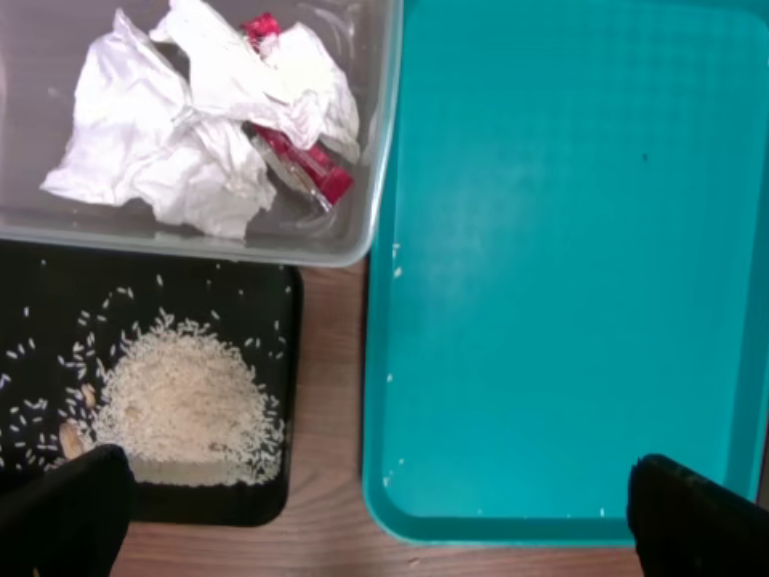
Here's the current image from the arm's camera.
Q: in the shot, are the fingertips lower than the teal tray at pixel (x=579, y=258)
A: Yes
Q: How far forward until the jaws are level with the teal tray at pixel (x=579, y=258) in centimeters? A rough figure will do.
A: Approximately 28 cm
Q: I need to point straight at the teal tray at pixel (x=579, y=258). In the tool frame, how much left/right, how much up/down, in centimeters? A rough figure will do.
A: 14 cm to the right / 8 cm down
